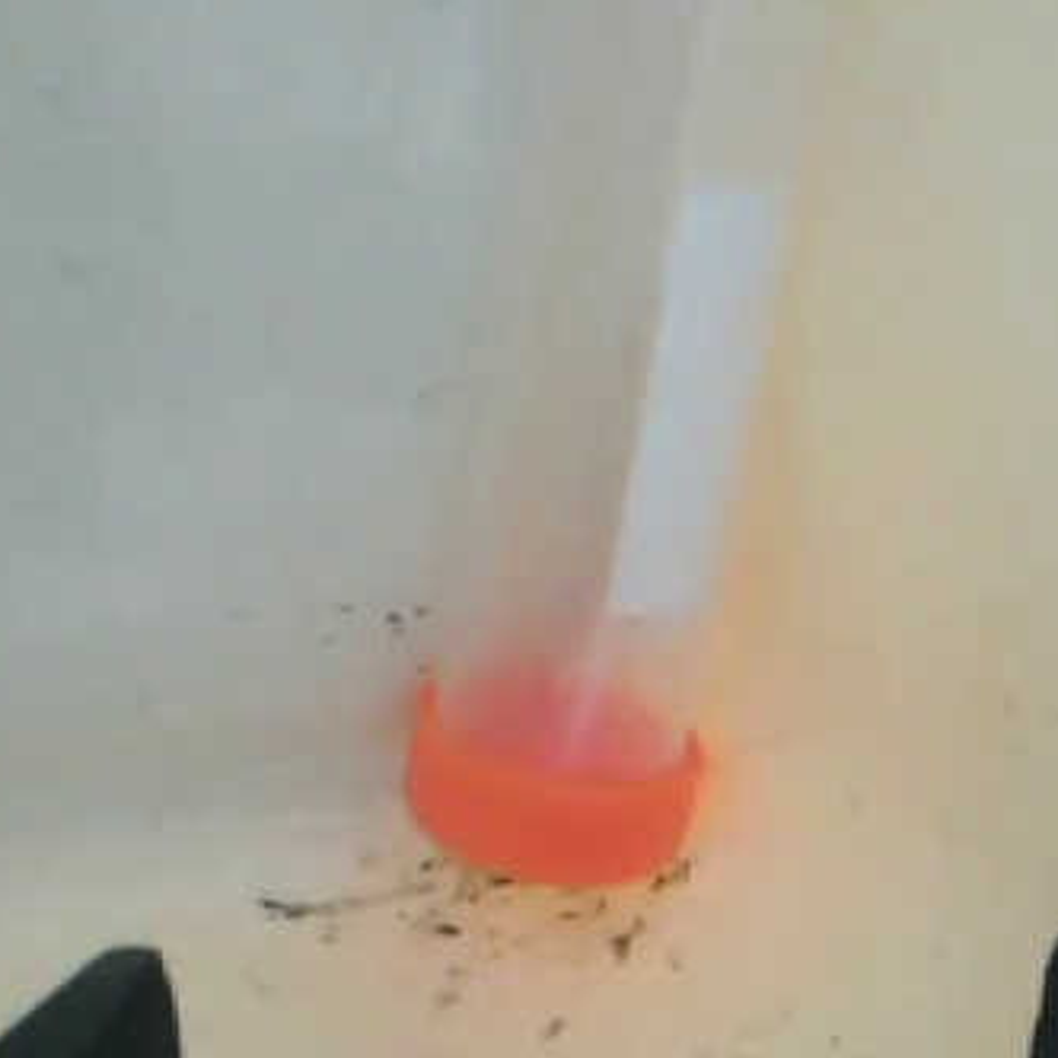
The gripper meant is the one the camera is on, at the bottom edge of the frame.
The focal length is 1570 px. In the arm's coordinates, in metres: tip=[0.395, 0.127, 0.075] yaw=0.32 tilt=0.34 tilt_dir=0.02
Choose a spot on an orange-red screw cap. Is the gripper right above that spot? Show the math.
Orange-red screw cap: at (546, 785)
Where the gripper would land: (401, 635)
Gap right in the picture ≈ 0.017 m
Gap up in the picture ≈ -0.021 m
Picture right, in the arm's axes = (cos(yaw), sin(yaw)) = (cos(0.32), sin(0.32)) = (0.949, 0.315)
Picture up, in the arm's axes = (-sin(yaw), cos(yaw)) = (-0.315, 0.949)
Move = gap right * picture right + gap up * picture up = 0.017 * (0.949, 0.315) + (-0.021) * (-0.315, 0.949) = (0.023, -0.015) m
Target = tip + move = (0.395, 0.127) + (0.023, -0.015) = (0.418, 0.112) m
Distance to move = sqrt(0.023^2 + (-0.015)^2) = 0.027 m
Lined up (within 0.02 m)? 0.027 >= 0.02, so no
